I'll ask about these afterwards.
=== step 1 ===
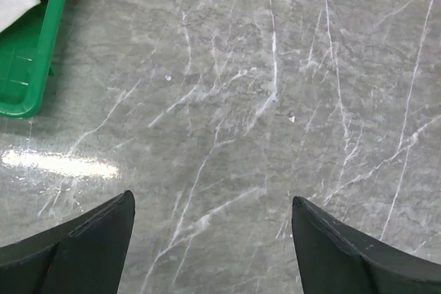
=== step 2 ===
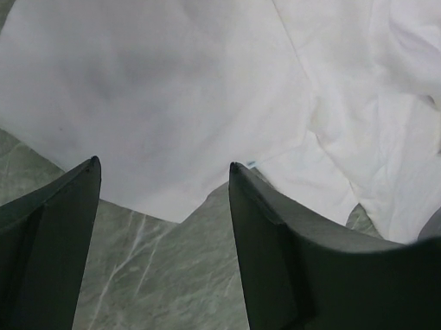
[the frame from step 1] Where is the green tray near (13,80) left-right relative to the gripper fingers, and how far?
left by 8.6 inches
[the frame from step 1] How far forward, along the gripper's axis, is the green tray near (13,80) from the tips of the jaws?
7.7 inches
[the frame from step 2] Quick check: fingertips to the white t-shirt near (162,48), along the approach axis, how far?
3.9 inches
